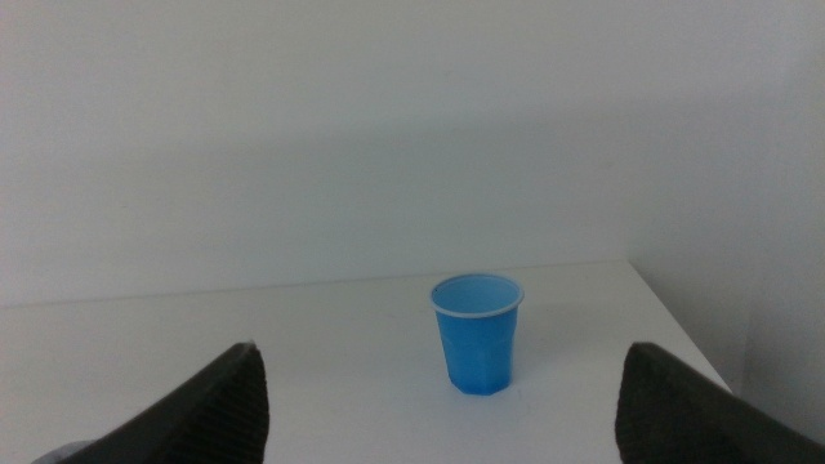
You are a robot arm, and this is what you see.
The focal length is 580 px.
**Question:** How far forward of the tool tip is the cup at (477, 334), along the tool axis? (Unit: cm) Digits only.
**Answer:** 26.1

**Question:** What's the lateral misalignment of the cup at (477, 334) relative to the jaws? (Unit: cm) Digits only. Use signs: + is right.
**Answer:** +4.0

